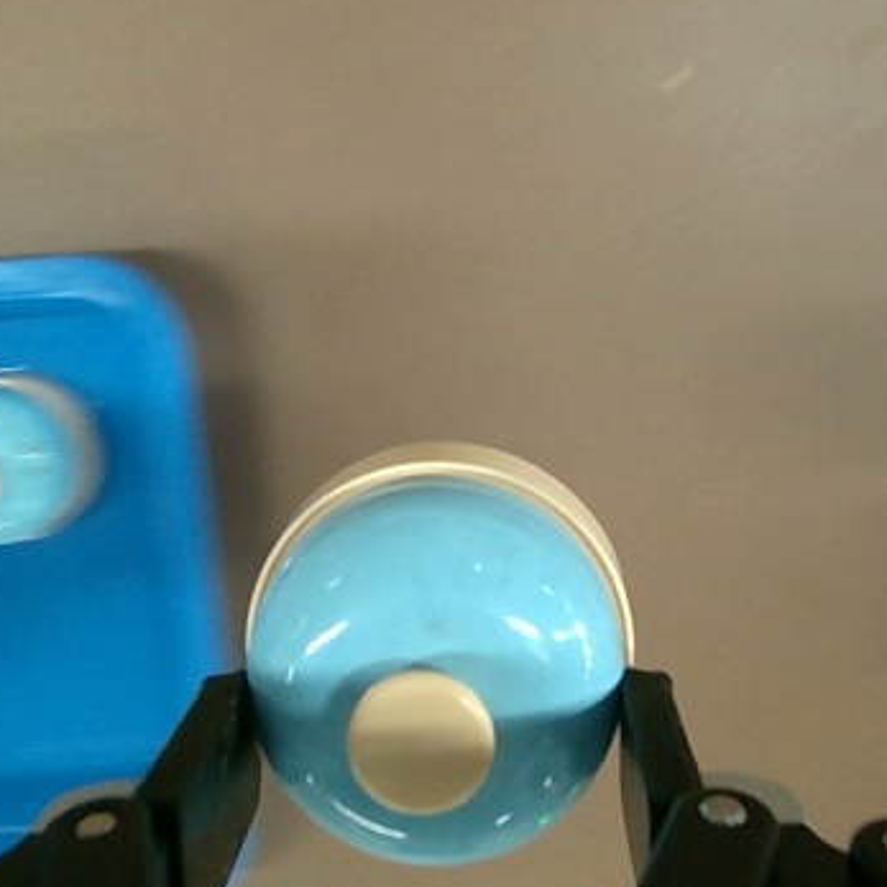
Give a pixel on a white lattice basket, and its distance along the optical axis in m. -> I'd need a view that shows the white lattice basket, and this one doesn't.
